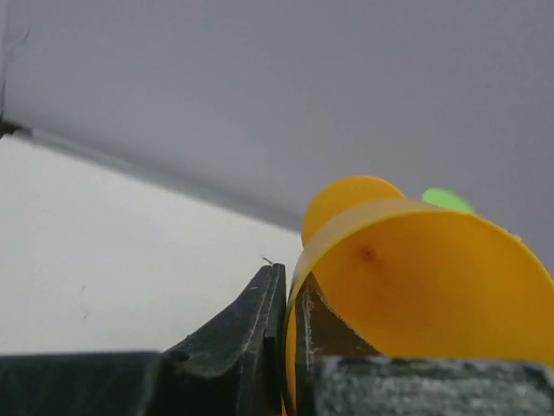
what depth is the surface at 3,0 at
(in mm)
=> 611 mm
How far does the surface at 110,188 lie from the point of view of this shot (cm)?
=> 72.6 cm
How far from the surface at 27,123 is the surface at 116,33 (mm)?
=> 245 mm
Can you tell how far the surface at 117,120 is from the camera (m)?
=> 0.737 m
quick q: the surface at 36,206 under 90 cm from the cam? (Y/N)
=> Y
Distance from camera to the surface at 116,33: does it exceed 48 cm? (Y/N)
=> Y
